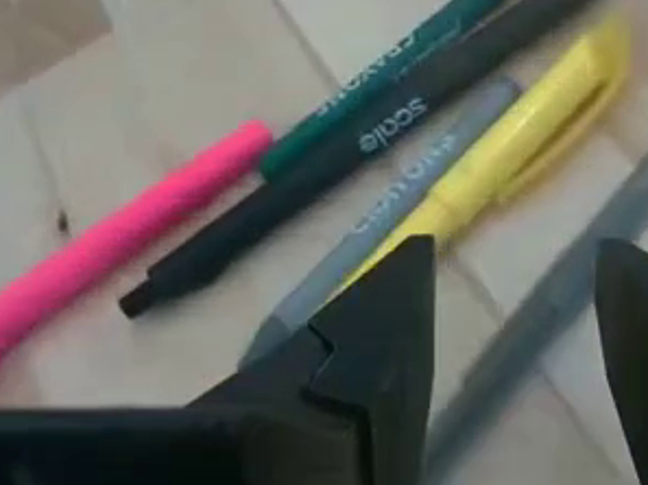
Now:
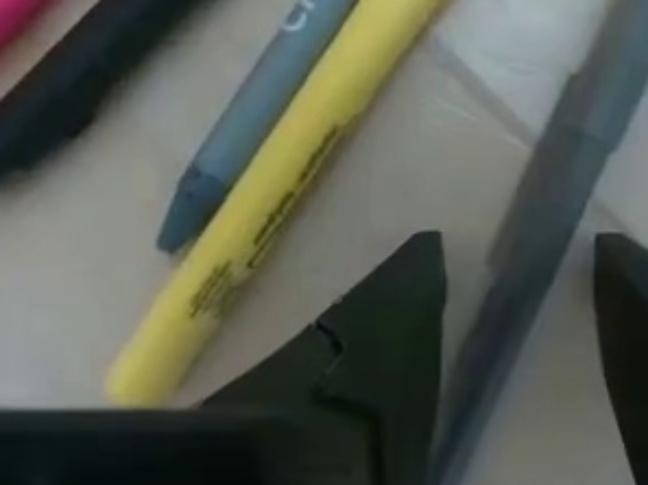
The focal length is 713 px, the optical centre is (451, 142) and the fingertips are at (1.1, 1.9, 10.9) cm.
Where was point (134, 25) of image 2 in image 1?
[262, 216]
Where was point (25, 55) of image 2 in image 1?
[192, 227]
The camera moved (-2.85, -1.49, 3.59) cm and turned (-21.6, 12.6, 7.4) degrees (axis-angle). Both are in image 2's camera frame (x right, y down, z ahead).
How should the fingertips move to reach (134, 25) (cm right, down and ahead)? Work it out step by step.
Same point in image 1: (262, 216)
Lens distortion: small
Without the rotation = (262, 216) rotated by (21.6, -12.6, -7.4) degrees = (66, -26)
Shift in x = 66 - 134 = -68 px
Pixels from centre = 66 - 451 = -385 px
Depth = (focal length · move right - pixels from centre · move ahead) / shift = (713 · (-2.85) - (-385) · 3.59) / (-68) = (-2032.05 - (-1382.15)) / (-68) = -649.9 / (-68) = 9.6 cm
Right of the camera = (x - centre x) · depth / focal length = (134 - 451) · 9.6 / 713 = -4.3 cm
Down from the camera = (y - centre y) · depth / focal length = (25 - 142) · 9.6 / 713 = -1.6 cm
Offset = (right, down, depth) - fingertips = (-4.3, -1.6, 9.6) - (1.1, 1.9, 10.9) = (-5.4, -3.5, -1.3) cm
Is that point where the fingertips would close? no
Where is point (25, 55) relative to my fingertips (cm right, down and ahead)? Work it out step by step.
Same point in image 1: (192, 227)
Lens distortion: small
Without the rotation = (192, 227) rotated by (21.6, -12.6, -7.4) degrees = (-16, -3)
Shift in y = -3 - 55 = -58 px
Pixels from centre = -3 - 142 = -145 px
Depth = (focal length · move down - pixels from centre · move ahead) / shift = (713 · (-1.49) - (-145) · 3.59) / (-58) = (-1062.37 - (-520.55)) / (-58) = -541.82 / (-58) = 9.3 cm
Right of the camera = (x - centre x) · depth / focal length = (25 - 451) · 9.3 / 713 = -5.6 cm
Down from the camera = (y - centre y) · depth / focal length = (55 - 142) · 9.3 / 713 = -1.1 cm
Offset = (right, down, depth) - fingertips = (-5.6, -1.1, 9.3) - (1.1, 1.9, 10.9) = (-6.7, -3.0, -1.6) cm
Is that point where the fingertips would close? no
